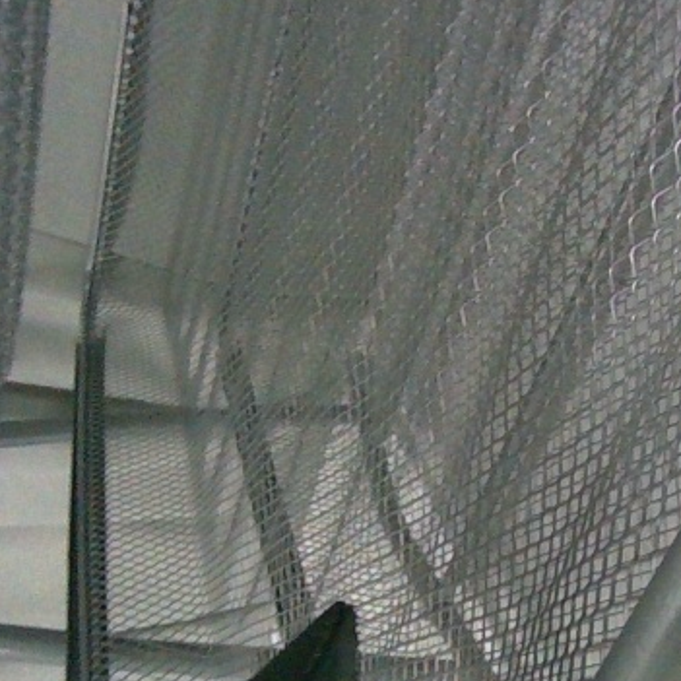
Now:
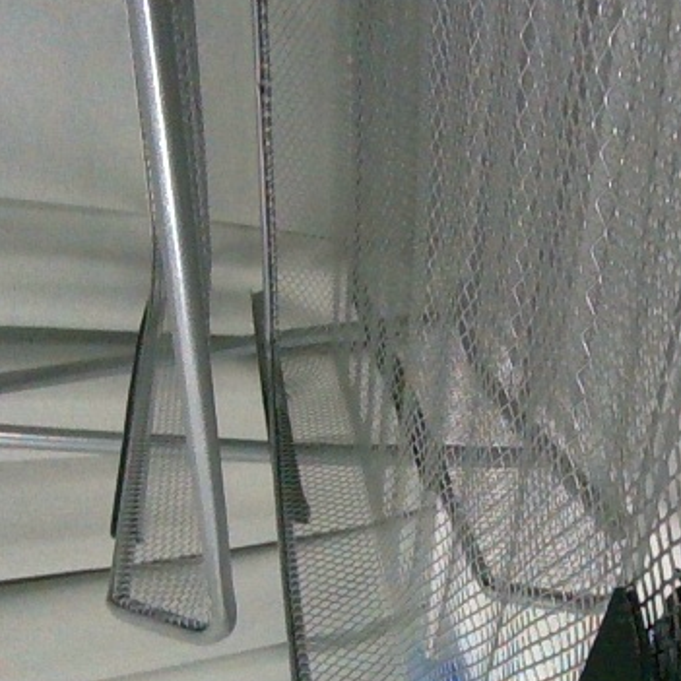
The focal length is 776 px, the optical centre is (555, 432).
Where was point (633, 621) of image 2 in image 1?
on the gripper
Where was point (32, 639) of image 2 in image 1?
out of view
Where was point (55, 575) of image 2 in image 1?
out of view
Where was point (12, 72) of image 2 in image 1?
out of view
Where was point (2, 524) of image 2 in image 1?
out of view
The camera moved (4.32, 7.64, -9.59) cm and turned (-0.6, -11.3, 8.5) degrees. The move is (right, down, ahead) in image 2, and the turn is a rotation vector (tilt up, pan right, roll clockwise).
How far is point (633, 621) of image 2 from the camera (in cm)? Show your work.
In image 1: it moves with the camera, so can't triangulate
Depth ≈ 8.8 cm
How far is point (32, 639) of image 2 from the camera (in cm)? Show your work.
In image 1: out of view, so can't triangulate
Depth ≈ 53.6 cm
